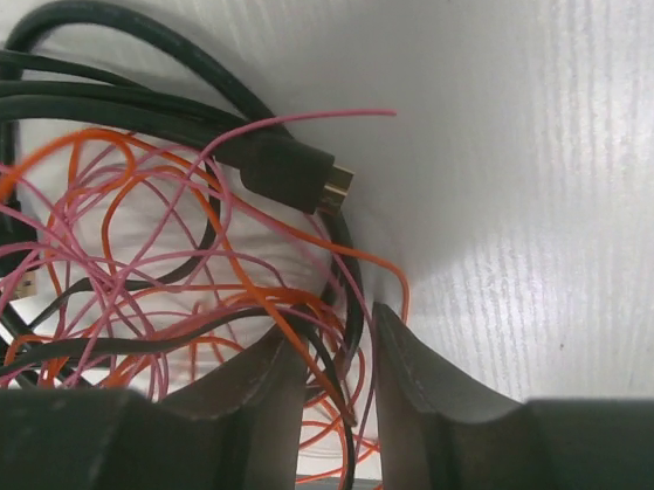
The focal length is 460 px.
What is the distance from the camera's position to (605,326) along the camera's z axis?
133mm

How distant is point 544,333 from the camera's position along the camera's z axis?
14.0cm

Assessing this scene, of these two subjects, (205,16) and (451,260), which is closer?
(205,16)

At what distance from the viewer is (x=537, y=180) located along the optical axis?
114mm

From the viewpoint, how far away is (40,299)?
18.3 centimetres

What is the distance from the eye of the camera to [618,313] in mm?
130

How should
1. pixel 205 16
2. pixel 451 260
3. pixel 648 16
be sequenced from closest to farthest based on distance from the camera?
pixel 648 16 → pixel 205 16 → pixel 451 260

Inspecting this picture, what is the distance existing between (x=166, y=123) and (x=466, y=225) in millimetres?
84

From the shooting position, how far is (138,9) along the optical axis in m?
0.116

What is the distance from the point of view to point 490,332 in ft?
0.477

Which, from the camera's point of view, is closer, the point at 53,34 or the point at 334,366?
the point at 53,34

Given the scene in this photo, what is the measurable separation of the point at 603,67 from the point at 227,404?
0.102 m

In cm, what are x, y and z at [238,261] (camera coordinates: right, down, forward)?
(-2.8, 0.5, 14.8)

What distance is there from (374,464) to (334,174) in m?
0.155

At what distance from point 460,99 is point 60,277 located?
154 millimetres

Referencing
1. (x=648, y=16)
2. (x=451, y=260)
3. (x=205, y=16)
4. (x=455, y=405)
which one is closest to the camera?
(x=455, y=405)

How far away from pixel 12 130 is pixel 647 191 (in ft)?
0.588

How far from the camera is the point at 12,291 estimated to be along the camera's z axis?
0.159m

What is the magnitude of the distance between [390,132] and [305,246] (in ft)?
0.146

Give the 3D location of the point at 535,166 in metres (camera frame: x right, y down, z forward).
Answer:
(0.052, -0.020, 0.113)

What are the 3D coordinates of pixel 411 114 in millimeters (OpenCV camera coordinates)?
(21, -32, 113)

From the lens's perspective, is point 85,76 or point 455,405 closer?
point 455,405

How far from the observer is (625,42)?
94 millimetres
